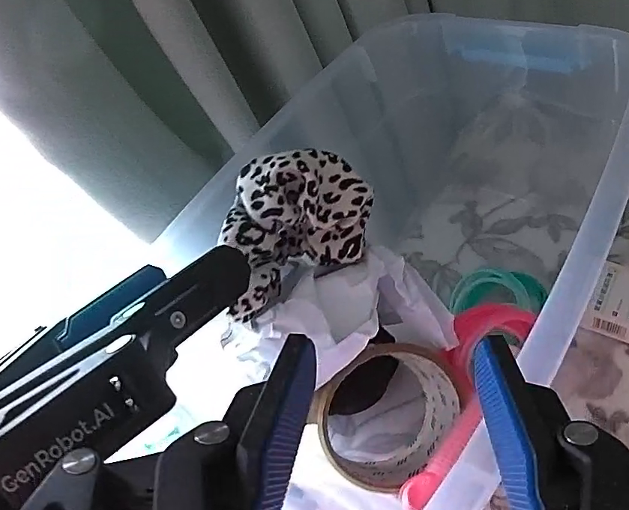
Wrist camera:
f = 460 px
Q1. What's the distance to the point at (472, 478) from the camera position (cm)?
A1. 12.5 centimetres

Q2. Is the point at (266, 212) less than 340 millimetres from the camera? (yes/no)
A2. yes

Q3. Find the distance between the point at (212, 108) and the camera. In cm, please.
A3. 27.7 centimetres

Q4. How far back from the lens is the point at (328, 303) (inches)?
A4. 8.1 inches

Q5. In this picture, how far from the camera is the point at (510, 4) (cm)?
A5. 31.1 centimetres

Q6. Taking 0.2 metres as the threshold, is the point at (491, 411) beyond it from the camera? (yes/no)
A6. no

